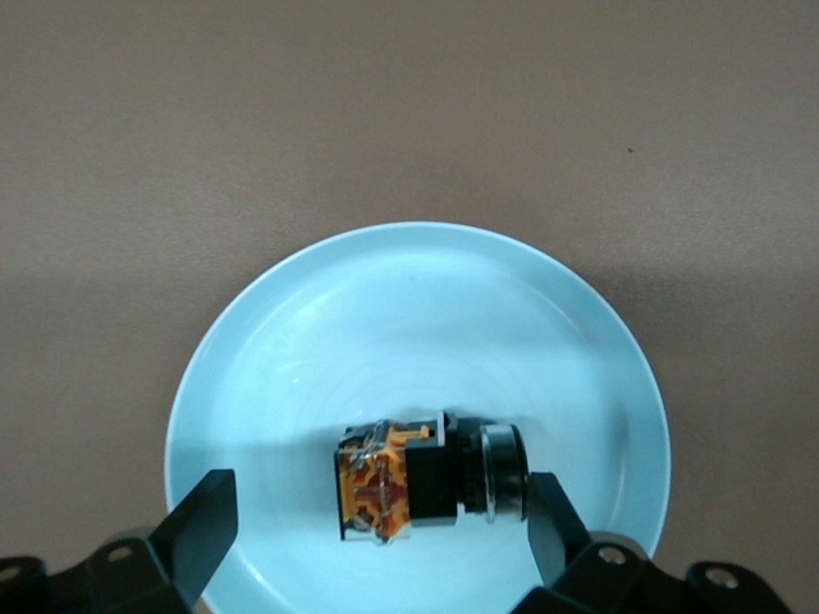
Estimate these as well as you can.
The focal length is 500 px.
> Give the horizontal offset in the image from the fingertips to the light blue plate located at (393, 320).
0.003 meters to the right
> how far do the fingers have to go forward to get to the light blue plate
0.031 meters
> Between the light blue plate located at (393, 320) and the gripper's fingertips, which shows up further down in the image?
the gripper's fingertips
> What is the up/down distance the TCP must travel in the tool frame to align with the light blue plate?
0.057 meters up
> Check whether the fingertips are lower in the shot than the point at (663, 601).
no
